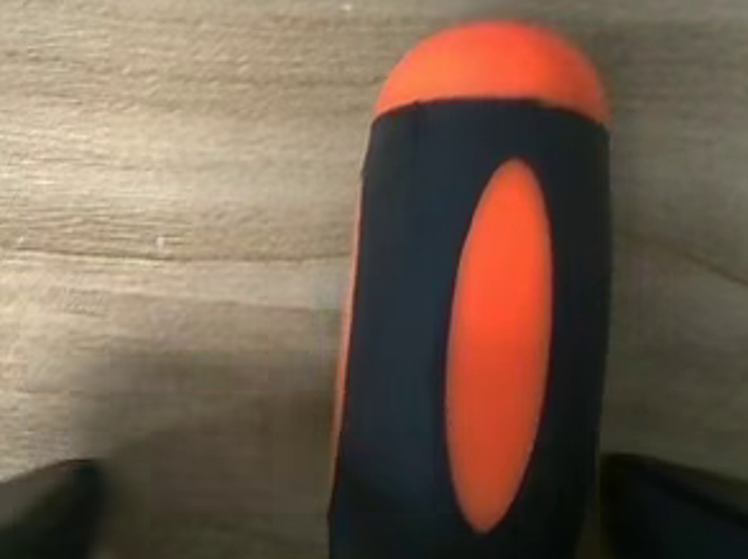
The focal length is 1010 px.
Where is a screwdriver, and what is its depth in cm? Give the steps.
Position in the image: (473, 325)
Endpoints: (333, 499), (579, 522)
Size in the image = sqrt((579 - 333)**2 + (522 - 499)**2) = 247 px
Actual size ~ 2.2 cm
Distance = focal length * actual size / size in the image = 1010 * 2.2 / 247 = 9.0 cm
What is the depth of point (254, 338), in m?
0.11
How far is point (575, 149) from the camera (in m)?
0.09
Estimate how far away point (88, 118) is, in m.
0.11
